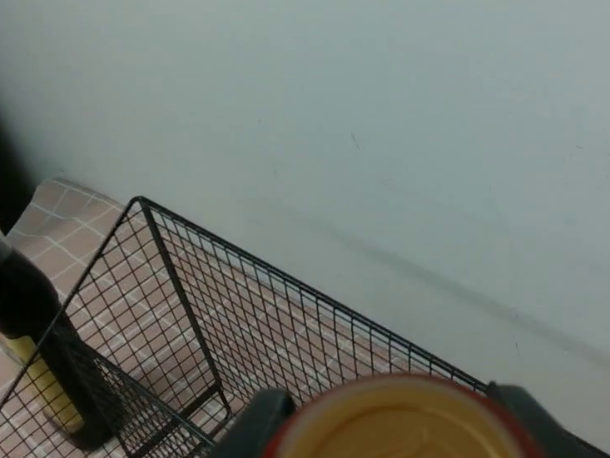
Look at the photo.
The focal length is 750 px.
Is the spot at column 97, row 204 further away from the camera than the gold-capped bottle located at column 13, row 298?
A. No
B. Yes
B
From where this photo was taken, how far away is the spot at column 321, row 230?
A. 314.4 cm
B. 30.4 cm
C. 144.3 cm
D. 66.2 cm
D
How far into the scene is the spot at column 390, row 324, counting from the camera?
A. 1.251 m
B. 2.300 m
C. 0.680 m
C
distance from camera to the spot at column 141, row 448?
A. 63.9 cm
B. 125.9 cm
A
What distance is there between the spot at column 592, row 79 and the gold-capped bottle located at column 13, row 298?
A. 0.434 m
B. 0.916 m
A
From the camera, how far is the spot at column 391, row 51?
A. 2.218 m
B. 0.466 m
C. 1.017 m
B
